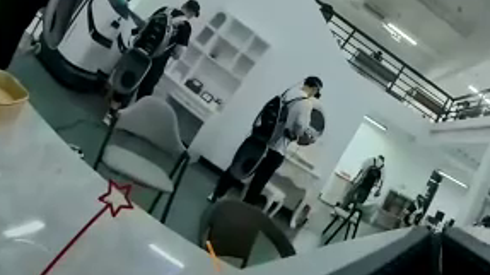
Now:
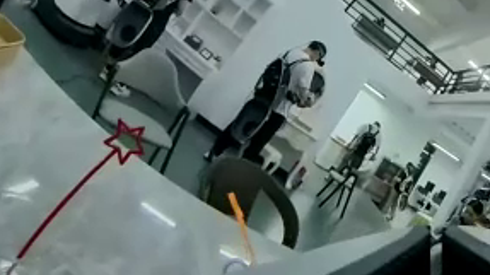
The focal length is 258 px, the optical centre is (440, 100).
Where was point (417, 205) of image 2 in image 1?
hidden
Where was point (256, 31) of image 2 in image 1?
[255, 72]
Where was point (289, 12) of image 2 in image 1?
[286, 52]
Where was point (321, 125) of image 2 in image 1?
[324, 162]
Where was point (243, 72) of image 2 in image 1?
[242, 112]
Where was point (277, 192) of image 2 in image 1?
[276, 232]
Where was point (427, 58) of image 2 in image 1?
[426, 88]
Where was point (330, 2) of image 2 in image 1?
[326, 39]
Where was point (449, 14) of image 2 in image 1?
[445, 42]
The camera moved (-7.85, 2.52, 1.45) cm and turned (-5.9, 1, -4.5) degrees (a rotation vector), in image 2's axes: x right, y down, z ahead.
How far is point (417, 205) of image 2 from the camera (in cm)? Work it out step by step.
Same point in image 1: hidden, so can't triangulate
Estimated depth ≈ 517.8 cm
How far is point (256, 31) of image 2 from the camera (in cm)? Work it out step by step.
Same point in image 1: (255, 72)
Lens distortion: too large to triangulate
Estimated depth ≈ 302.0 cm
